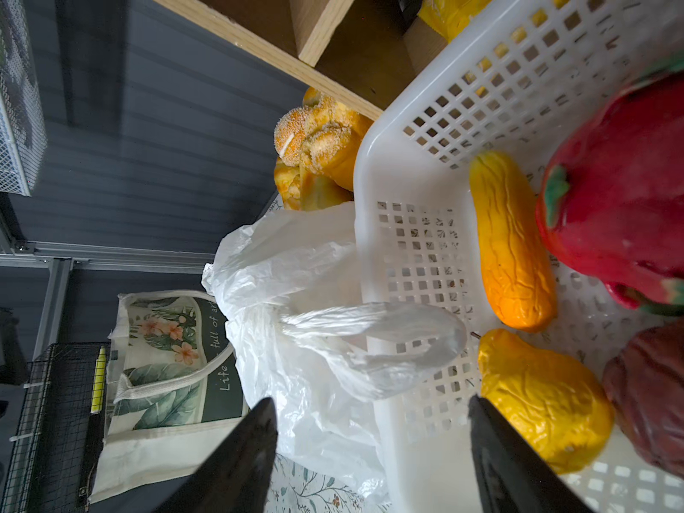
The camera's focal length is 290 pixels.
vertical offset, wrist-cam image, gripper line to the red dragon fruit at pixel (667, 212)
Tell me briefly.
Just 53 mm up.
How far must the fingertips go to be at the white plastic bag at pixel (280, 278)? Tell me briefly.
My estimate: 134 mm.
how much further does the gripper need to advance to be level with the red dragon fruit at pixel (667, 212)
Tell me briefly.
Close to 34 mm.
Could you tell me how far to the left or right the red dragon fruit at pixel (667, 212) is from the fingers? Tell me briefly.
Close to 105 mm right.
